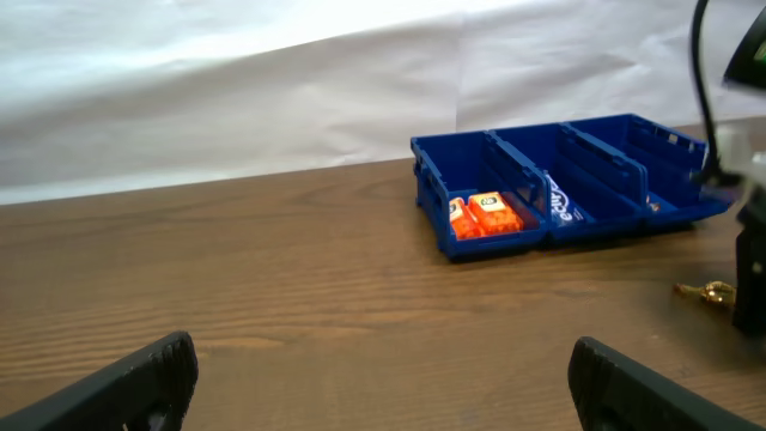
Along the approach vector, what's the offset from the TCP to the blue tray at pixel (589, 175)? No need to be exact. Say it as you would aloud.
Fourteen inches
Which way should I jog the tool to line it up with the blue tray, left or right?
Right
